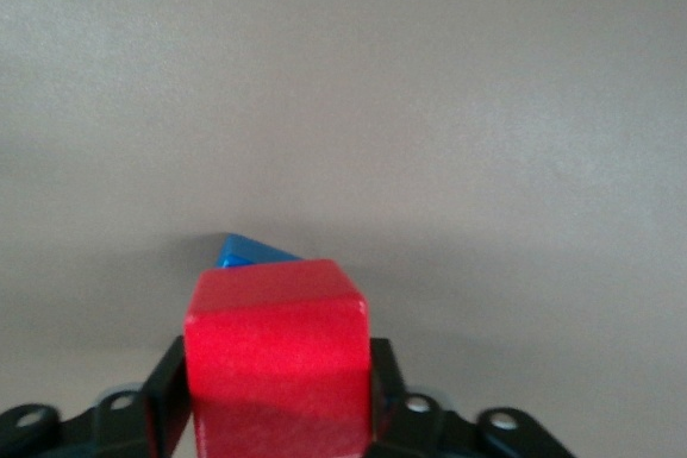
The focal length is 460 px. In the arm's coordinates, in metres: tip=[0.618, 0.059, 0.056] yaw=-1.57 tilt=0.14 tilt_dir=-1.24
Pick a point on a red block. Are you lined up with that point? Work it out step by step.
Red block: pixel (279, 336)
Where the gripper would land: (287, 362)
Offset right in the picture: about -0.005 m
Offset up in the picture: about 0.024 m
Picture right, in the arm's axes = (cos(yaw), sin(yaw)) = (cos(-1.57), sin(-1.57)) = (0.001, -1.000)
Picture up, in the arm's axes = (-sin(yaw), cos(yaw)) = (1.000, 0.001)
Move = offset right * picture right + offset up * picture up = -0.005 * (0.001, -1.000) + 0.024 * (1.000, 0.001) = (0.024, 0.005) m
Goal = tip + move = (0.618, 0.059) + (0.024, 0.005) = (0.642, 0.064) m
Length of the move = sqrt(0.024^2 + 0.005^2) = 0.025 m
Lined up (within 0.02 m)? 0.025 >= 0.02, so no
